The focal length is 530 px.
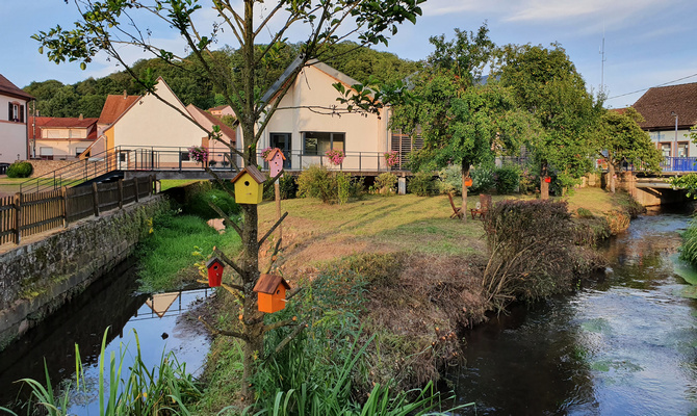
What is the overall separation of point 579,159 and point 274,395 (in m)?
17.7

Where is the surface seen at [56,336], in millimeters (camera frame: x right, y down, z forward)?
(-4994, 2199, 9000)

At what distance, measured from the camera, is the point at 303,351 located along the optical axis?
16.1ft

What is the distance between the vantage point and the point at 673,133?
39.6m

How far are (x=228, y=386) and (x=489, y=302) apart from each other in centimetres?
576

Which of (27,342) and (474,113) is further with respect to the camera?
(474,113)

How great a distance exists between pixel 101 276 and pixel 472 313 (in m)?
9.03

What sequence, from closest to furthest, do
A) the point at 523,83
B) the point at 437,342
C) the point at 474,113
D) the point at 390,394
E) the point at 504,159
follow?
the point at 390,394 < the point at 437,342 < the point at 474,113 < the point at 523,83 < the point at 504,159

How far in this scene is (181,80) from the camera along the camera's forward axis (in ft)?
226

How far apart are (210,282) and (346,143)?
68.7 feet

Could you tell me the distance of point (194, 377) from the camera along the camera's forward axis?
692cm

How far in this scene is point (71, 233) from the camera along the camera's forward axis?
37.5 ft

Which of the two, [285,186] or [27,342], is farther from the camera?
[285,186]

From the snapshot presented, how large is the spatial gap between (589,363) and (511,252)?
275cm

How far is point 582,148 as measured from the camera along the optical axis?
62.3 ft

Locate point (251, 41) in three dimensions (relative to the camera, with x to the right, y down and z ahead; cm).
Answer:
(-78, -134, 423)

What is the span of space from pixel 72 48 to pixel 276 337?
3.17 m

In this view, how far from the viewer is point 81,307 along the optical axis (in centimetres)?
1070

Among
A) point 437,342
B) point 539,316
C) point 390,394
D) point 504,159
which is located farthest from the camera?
point 504,159

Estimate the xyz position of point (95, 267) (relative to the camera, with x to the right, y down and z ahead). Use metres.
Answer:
(-6.03, 1.42, 12.52)

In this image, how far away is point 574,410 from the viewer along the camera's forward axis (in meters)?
6.63

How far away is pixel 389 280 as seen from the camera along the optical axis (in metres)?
8.48

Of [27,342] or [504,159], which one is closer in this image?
[27,342]
